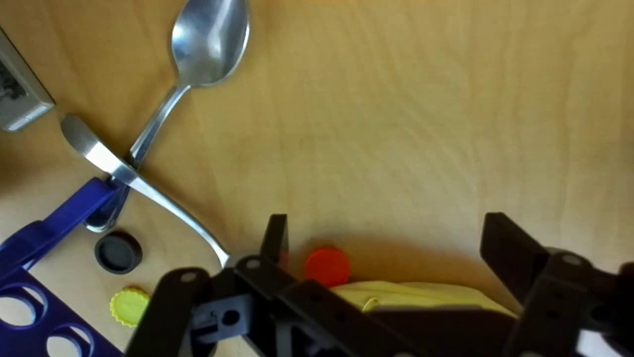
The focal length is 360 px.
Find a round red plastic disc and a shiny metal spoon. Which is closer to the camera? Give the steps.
Round red plastic disc: at (327, 267), depth ≈ 24.9 cm
Shiny metal spoon: at (210, 44), depth ≈ 21.1 cm
Compare the depths: 21.1 < 24.9
Closer: shiny metal spoon
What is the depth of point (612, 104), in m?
0.211
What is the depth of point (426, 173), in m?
0.232
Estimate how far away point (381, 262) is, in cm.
25.3
